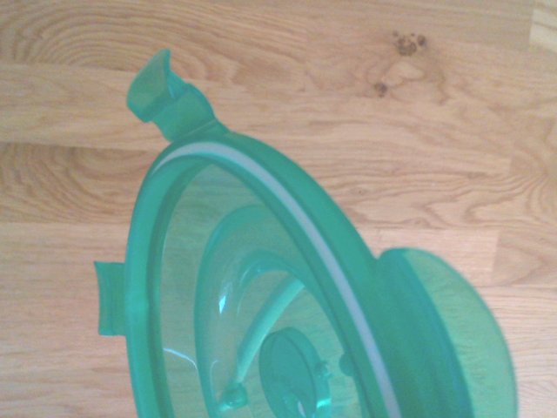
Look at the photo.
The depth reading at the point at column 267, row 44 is 383 mm.
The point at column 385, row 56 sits 412 mm from the camera.
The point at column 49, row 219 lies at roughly 355 mm from the camera.
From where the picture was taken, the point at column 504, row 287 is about 499 mm away.
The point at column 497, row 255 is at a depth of 486 mm.
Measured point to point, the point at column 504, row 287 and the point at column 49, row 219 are 397 mm apart.
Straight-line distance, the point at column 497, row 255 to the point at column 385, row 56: 213 mm.
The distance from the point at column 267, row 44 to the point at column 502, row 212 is 260 mm.
